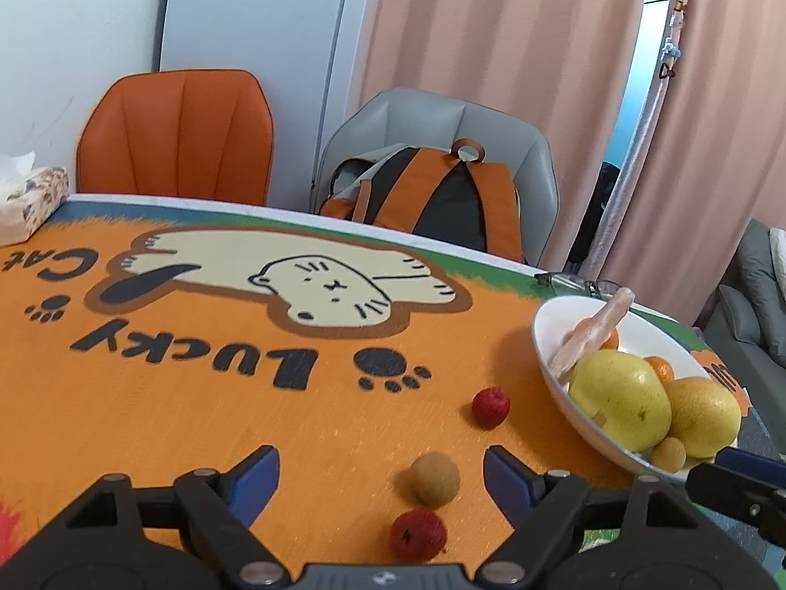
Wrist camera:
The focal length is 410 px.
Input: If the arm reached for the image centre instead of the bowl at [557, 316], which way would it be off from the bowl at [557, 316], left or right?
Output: left
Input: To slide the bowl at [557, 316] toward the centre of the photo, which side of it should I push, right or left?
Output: right
